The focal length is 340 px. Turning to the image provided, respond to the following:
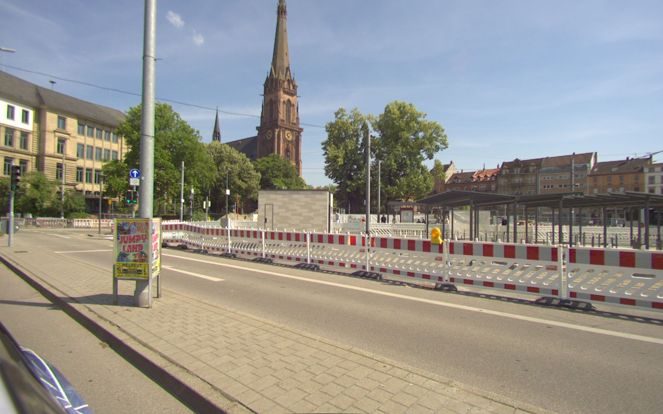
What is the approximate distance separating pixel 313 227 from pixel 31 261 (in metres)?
11.0

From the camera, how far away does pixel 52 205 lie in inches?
2006

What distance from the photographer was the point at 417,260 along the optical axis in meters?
13.8

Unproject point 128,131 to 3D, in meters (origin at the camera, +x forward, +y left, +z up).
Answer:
(56.54, 32.43, 11.85)

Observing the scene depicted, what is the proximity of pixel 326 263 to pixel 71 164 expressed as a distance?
232 feet

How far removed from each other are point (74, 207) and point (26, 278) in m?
52.9

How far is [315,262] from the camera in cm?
1030

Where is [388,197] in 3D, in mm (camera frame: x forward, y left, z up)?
(53635, -9674, 1197)

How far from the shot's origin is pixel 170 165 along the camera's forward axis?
57.1 meters

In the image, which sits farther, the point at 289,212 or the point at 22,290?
the point at 289,212

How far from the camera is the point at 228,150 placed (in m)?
70.2

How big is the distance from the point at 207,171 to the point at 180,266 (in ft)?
183

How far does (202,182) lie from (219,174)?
554 cm

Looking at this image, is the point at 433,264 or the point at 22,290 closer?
the point at 22,290

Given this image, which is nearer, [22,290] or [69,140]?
[22,290]

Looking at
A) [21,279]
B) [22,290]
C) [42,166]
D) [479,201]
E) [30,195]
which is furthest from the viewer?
[42,166]

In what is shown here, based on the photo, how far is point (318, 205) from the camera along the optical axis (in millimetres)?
17634

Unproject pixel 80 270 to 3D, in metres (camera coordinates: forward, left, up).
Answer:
(8.22, 5.85, -1.50)

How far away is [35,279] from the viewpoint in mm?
7368

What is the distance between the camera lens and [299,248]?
17.6 m

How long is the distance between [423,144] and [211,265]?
158 ft

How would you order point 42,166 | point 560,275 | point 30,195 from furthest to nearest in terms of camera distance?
point 42,166, point 30,195, point 560,275

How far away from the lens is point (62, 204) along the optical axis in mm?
49984
